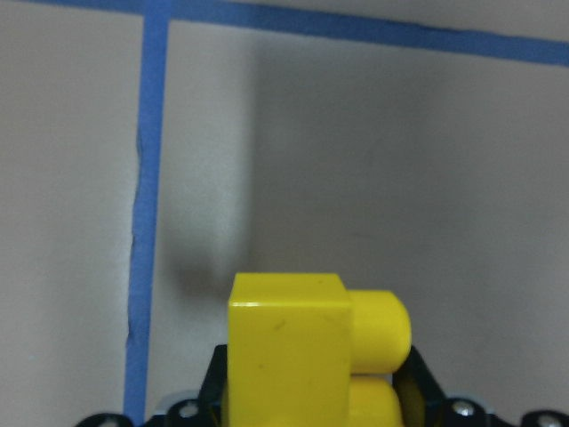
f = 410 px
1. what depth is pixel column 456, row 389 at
Approx. 7.7in.
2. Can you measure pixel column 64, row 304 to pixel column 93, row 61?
Approx. 4.1in.
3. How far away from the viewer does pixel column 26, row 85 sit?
Approx. 6.7in.
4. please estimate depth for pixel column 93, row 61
Approx. 6.7in.
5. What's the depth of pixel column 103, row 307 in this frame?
Approx. 7.2in.
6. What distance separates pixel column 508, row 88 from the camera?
Approx. 7.1in.
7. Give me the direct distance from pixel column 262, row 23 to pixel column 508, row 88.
Approx. 4.3in.
